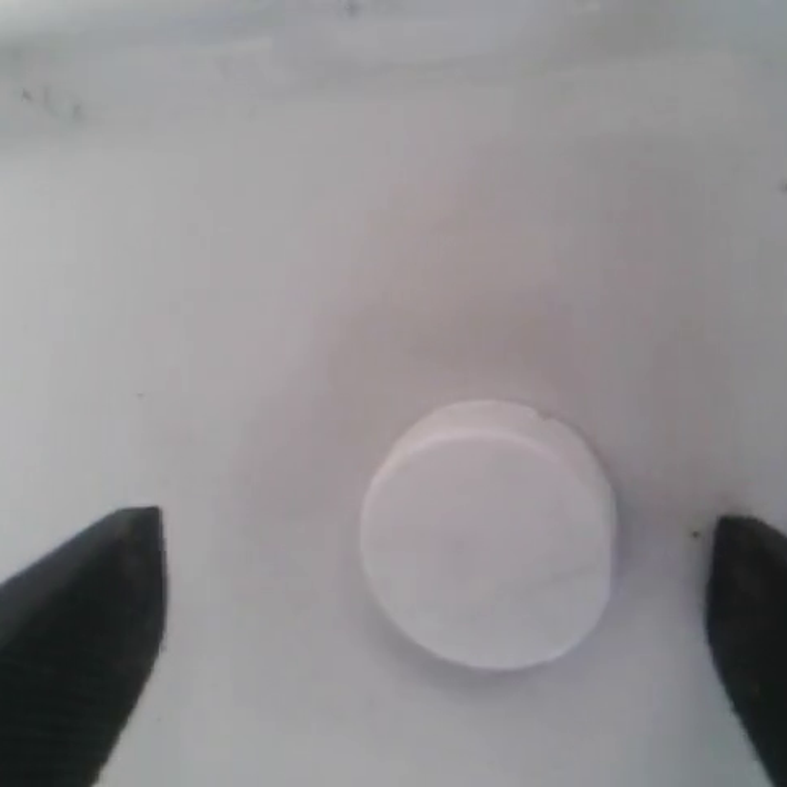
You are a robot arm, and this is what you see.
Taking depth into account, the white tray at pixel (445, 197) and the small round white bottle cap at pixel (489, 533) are 2.0 in apart.
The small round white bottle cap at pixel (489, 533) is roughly 1.5 in across.
